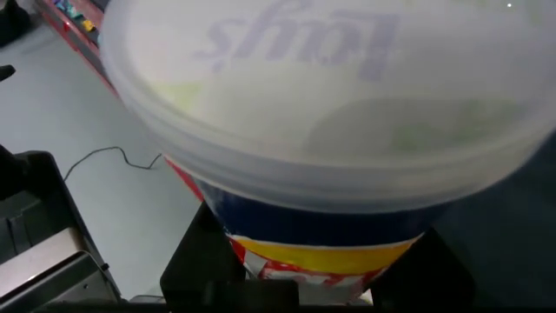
Point 17,56 is less than 1.2 m from camera, true? True or false? -> False.
Camera distance of point 25,143? -> About 1.58 m.
From the camera, how far is point 47,34? -> About 2.12 m.
Please tell me the depth of point 151,184 as seen from the camera. -> About 1.35 m.
